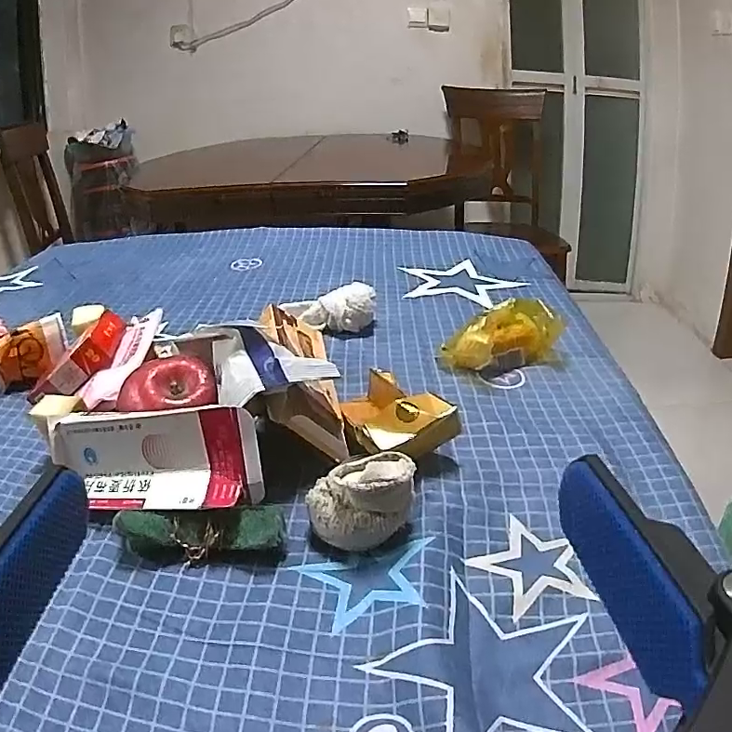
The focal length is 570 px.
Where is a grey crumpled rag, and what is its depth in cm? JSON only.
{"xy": [364, 502], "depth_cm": 28.1}
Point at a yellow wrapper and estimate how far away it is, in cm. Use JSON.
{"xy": [503, 335], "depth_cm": 45.7}
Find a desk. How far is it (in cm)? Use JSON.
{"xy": [229, 674], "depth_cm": 22.0}
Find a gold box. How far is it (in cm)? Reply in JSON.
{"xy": [401, 423], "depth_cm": 34.3}
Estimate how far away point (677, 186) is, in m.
2.167
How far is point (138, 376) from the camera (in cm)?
35.5
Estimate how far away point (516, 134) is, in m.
2.180
